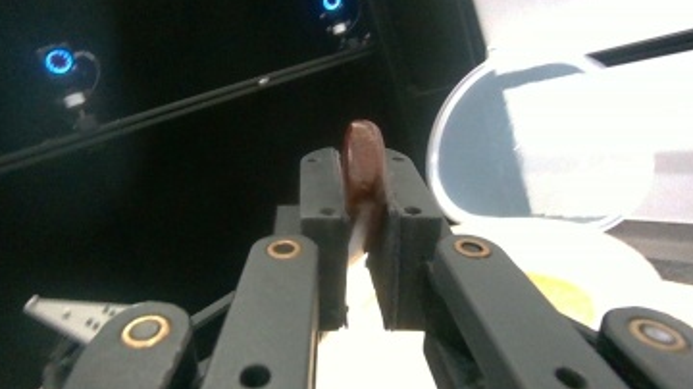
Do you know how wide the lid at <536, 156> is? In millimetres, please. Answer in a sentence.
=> The real width of the lid at <536, 156> is roughly 106mm.
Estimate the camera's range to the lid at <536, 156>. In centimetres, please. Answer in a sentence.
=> The estimated depth of the lid at <536, 156> from the camera is 29.1cm.
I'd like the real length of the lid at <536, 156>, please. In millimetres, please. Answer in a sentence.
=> The estimate for the length of the lid at <536, 156> is 156mm.
